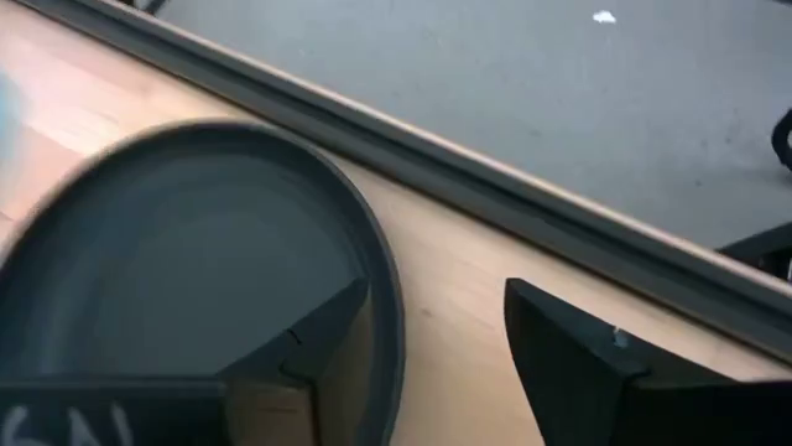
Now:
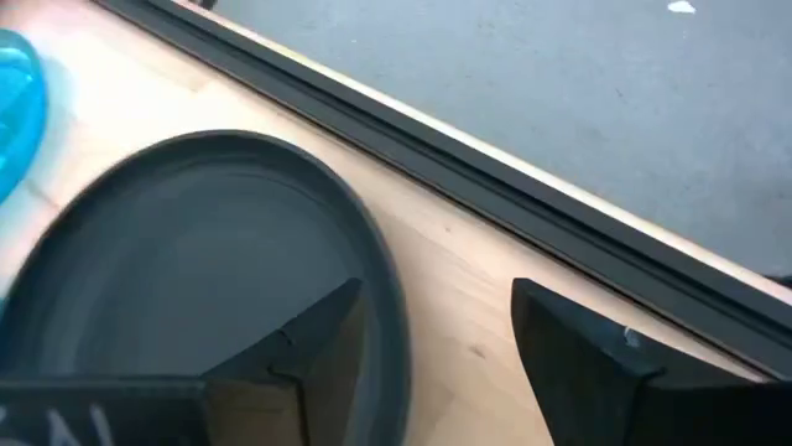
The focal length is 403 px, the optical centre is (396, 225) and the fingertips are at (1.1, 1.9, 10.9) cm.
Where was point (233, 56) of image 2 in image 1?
[184, 60]
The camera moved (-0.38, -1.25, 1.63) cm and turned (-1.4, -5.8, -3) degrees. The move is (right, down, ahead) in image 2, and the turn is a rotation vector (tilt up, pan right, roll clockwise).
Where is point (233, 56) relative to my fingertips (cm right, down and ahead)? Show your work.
Match in image 1: (184, 60)
Lens distortion: small
Without the rotation = (184, 60) rotated by (1.4, 5.8, 3) degrees = (240, 47)
Parallax in y = 47 − 56 = -9 px, too small to triangulate
Depth ≈ 20.0 cm
Right of the camera ≈ -8.2 cm
Down from the camera ≈ -8.5 cm
Offset = (right, down, depth) − fingertips = (-8.2, -8.5, 20.0) − (1.1, 1.9, 10.9) = (-9.3, -10.4, 9.1) cm
Would the fingertips close on that exact spot? no
